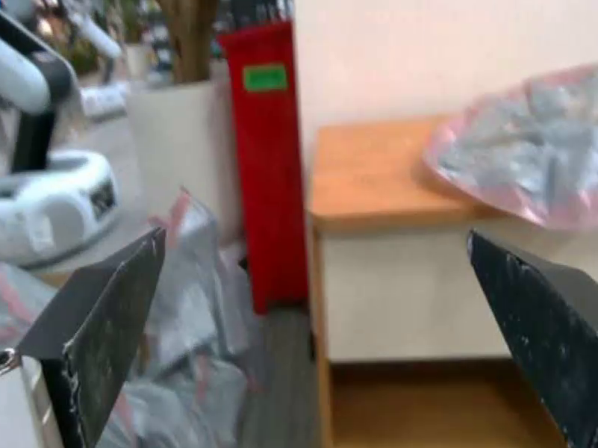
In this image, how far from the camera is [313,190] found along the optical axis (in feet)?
1.530

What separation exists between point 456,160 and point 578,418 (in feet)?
1.244

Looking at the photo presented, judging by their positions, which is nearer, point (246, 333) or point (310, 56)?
point (310, 56)

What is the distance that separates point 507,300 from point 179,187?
0.987 meters

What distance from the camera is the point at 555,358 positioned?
3.58 inches

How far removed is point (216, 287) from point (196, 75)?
1.652 feet

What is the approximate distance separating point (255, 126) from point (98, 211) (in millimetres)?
989

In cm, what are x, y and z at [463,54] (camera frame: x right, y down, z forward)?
(29.1, -22.5, 66.5)

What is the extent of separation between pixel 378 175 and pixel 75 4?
443.6 cm

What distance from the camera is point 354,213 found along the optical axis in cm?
40.6

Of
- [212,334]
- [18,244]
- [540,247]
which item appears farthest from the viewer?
[18,244]

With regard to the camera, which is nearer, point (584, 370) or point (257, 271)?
point (584, 370)

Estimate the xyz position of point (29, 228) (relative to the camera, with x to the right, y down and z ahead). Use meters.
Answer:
(-1.011, 0.012, 1.319)

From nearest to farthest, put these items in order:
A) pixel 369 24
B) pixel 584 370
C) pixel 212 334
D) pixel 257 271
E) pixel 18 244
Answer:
pixel 584 370
pixel 369 24
pixel 212 334
pixel 257 271
pixel 18 244

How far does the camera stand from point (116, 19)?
4126 millimetres

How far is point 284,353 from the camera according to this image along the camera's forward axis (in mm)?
934

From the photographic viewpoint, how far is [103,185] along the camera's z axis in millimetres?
1557

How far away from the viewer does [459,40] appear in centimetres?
65.8

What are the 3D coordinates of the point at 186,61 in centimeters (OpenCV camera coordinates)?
(-32.5, -35.0, 104.4)

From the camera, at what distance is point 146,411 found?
540mm

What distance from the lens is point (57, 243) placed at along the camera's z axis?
4.538 feet

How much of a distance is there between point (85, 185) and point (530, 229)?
1546mm

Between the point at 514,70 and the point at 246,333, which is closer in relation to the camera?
the point at 514,70
